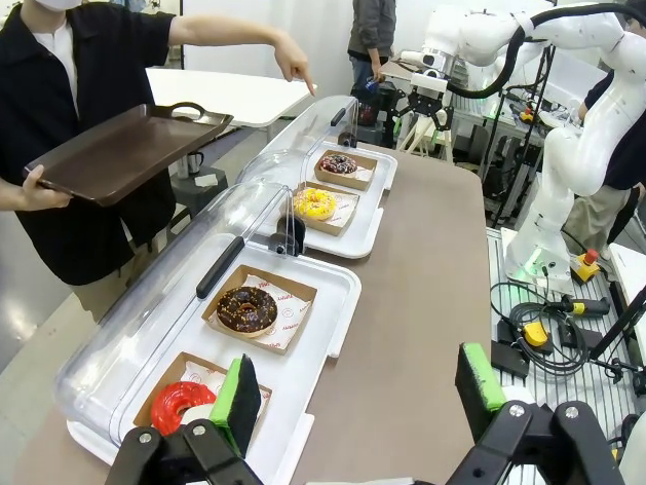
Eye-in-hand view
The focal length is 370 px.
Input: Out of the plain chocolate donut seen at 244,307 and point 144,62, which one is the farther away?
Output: point 144,62
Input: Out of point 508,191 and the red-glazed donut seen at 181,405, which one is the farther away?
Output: point 508,191
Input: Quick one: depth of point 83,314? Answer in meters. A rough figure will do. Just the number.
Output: 1.52
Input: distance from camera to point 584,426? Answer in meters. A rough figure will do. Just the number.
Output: 0.08
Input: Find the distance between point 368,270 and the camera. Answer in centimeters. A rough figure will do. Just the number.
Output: 69
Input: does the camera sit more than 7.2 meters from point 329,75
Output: nope
